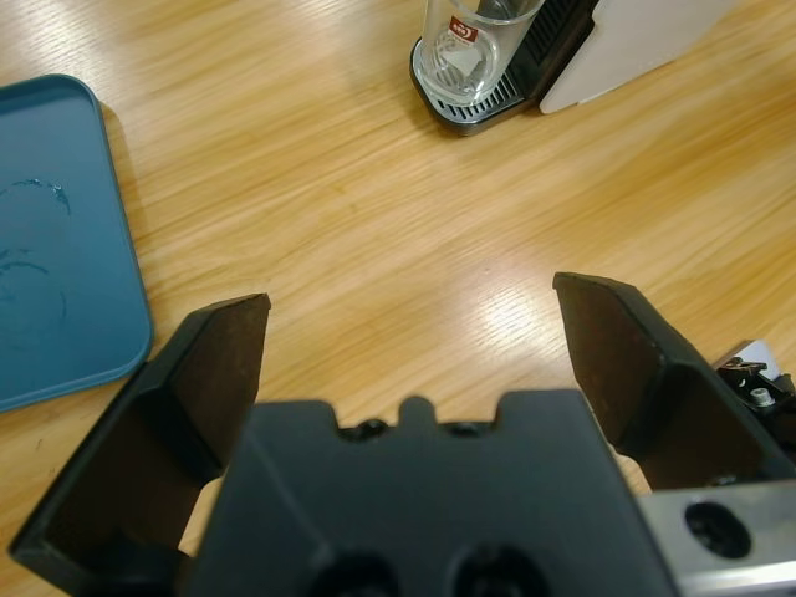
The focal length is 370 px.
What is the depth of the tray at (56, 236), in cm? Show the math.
Real span ≈ 23.2 cm
Edges: (77, 80), (77, 391)
Span in the image = 391 − 80 = 311 px
Distance from the camera = focal length × real span ÷ span in the image = 370 × 23.2 ÷ 311 = 27.6 cm
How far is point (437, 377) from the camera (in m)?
0.300
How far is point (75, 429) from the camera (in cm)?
26.0
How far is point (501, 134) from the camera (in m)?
0.324
